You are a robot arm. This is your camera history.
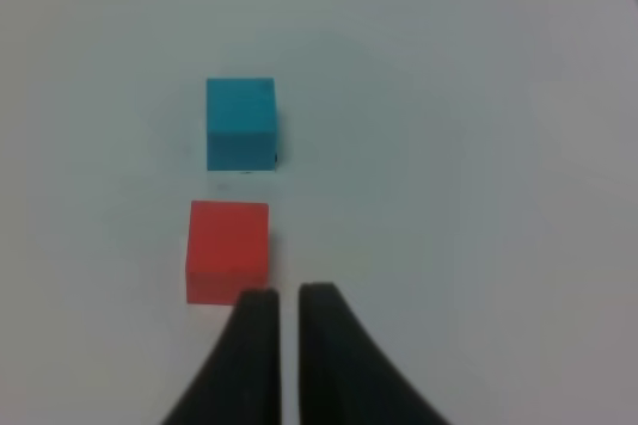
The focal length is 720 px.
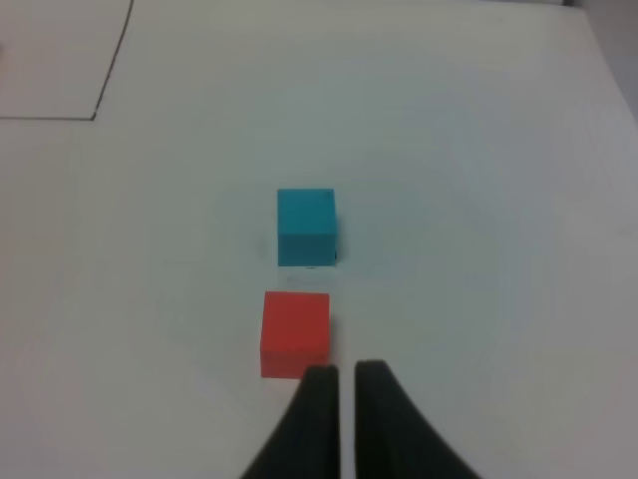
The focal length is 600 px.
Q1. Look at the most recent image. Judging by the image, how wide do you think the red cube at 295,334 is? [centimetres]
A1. 4.1

